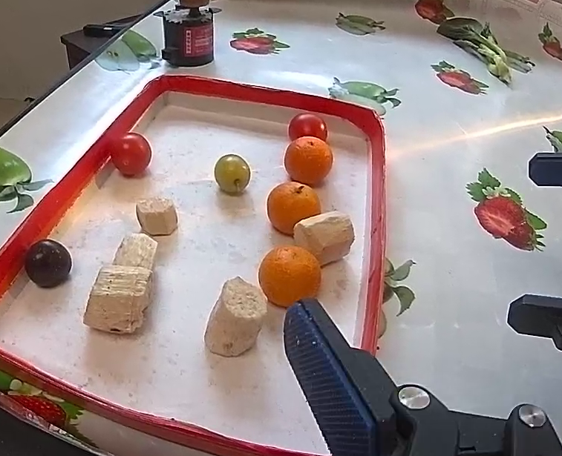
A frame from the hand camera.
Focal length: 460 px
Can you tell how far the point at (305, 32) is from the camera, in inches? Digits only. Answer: 23.5
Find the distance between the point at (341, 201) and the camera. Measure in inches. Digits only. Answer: 13.4
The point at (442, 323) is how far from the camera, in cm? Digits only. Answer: 27.1
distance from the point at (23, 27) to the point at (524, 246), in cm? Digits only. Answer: 192.8
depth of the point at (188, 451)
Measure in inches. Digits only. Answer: 7.5
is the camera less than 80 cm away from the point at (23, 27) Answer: no
